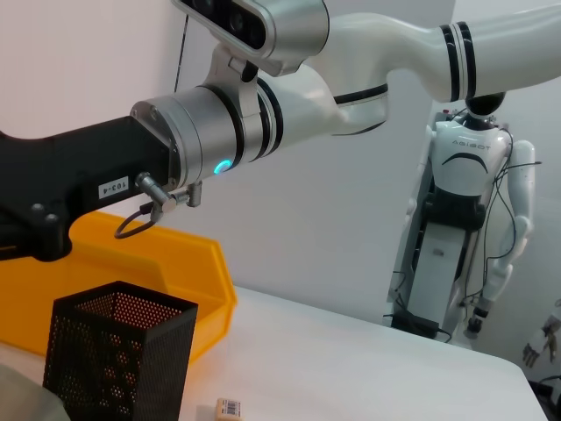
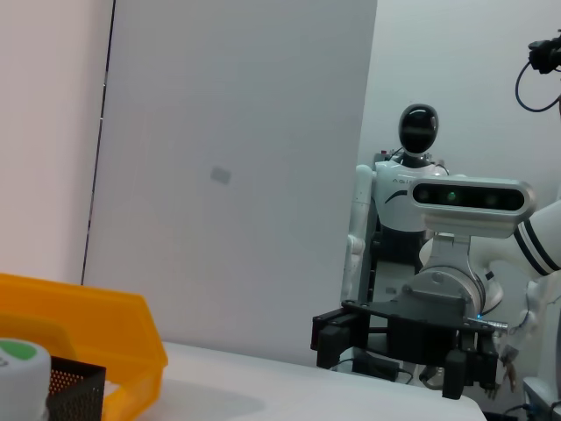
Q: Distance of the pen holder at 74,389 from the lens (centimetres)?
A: Roughly 31.8cm.
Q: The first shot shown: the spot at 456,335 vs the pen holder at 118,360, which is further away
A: The spot at 456,335.
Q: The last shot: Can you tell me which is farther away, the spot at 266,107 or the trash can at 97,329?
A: The spot at 266,107.
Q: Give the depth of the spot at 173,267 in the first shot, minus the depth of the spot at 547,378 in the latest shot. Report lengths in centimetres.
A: -205.2cm.
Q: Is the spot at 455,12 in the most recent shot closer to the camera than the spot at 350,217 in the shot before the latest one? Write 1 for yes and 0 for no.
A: 0
